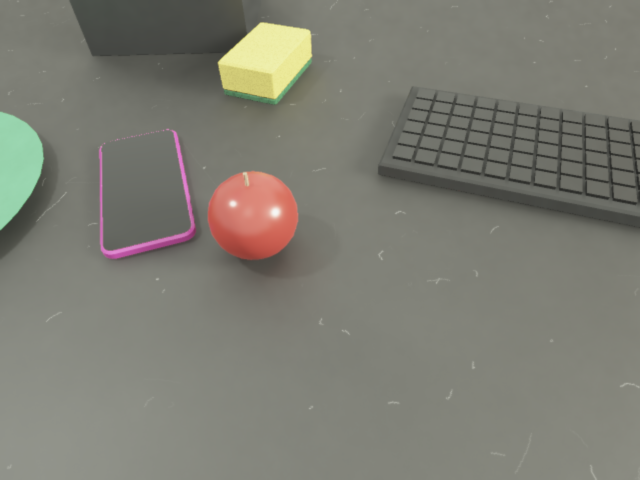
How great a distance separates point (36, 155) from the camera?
1.378 feet

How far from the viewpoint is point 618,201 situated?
357mm

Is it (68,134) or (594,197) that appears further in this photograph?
(68,134)

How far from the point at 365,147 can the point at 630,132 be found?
0.232 m

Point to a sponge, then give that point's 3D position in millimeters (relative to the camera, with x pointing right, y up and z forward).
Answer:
(266, 63), at (-53, 176, 469)

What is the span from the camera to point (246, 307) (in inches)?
12.68

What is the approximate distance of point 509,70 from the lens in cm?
51.6

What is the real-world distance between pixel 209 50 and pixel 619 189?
0.455 meters

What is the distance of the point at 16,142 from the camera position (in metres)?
0.437

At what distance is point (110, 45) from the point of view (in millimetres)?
560

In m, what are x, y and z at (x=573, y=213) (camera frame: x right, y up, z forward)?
(0.197, 0.021, 0.367)

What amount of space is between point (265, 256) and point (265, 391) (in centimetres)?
9.4

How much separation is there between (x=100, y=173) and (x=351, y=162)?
220 millimetres

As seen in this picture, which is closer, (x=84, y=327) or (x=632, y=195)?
(x=84, y=327)

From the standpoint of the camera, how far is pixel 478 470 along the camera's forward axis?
0.249 m

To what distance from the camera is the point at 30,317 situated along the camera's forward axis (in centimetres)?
32.3

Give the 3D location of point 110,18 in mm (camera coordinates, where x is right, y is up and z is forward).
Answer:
(-238, 252, 536)
